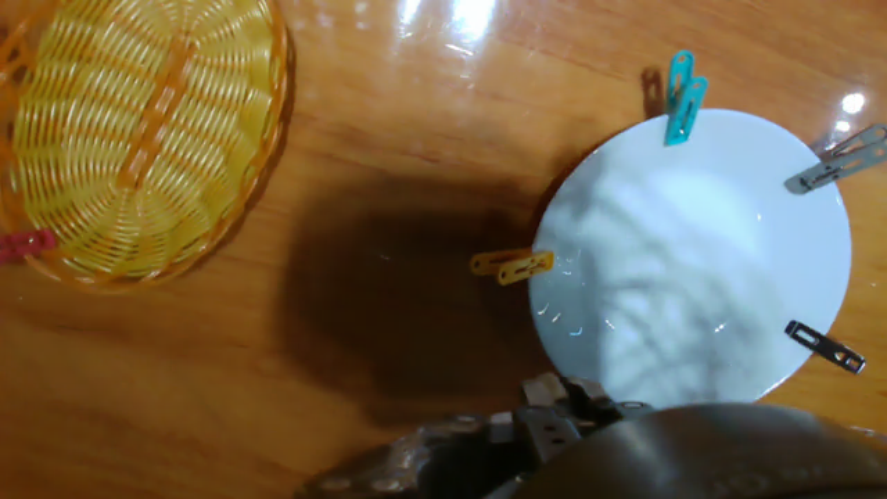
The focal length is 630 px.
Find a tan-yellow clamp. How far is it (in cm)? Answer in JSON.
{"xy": [510, 265], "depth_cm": 36.1}
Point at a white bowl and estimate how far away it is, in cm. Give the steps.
Position in the image: (693, 277)
Edges: (553, 266), (851, 247)
Span in pixels = sqrt((851 - 553)^2 + (266 - 247)^2) = 299 px
True span ≈ 18.5 cm
Depth = focal length * true span / span in pixels = 630 * 18.5 / 299 = 39.0 cm
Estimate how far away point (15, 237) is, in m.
0.35
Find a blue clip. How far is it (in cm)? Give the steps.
Position in the image: (679, 97)
Edges: (682, 142), (690, 53)
Span in pixels = sqrt((690 - 682)^2 + (142 - 53)^2) = 89 px
True span ≈ 5.2 cm
Depth = focal length * true span / span in pixels = 630 * 5.2 / 89 = 36.8 cm
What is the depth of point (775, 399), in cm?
45.4
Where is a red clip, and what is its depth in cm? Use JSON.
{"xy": [21, 248], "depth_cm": 35.4}
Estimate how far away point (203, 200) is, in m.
0.39
